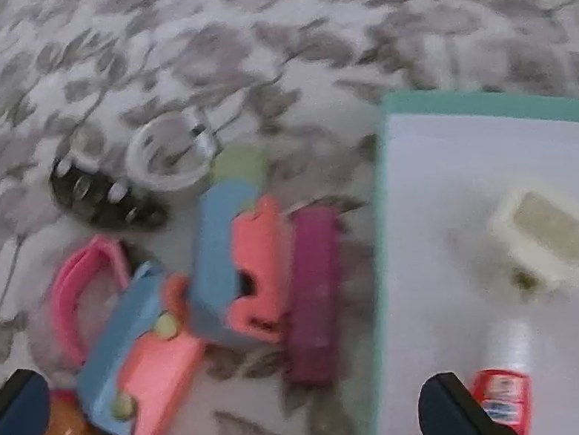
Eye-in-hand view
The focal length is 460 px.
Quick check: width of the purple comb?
Roughly 0.021 meters.
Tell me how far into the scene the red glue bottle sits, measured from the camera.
The red glue bottle sits about 0.134 meters away.
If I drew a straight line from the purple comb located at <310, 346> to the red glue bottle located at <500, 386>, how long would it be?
That's roughly 0.076 meters.
